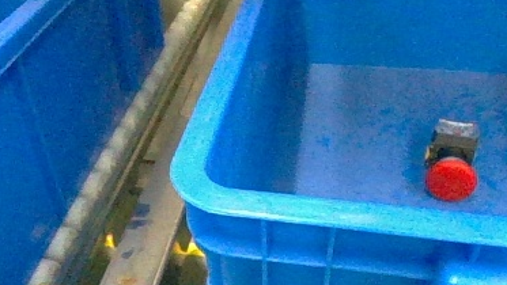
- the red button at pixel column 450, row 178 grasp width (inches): 1.6
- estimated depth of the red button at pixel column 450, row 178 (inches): 17.5
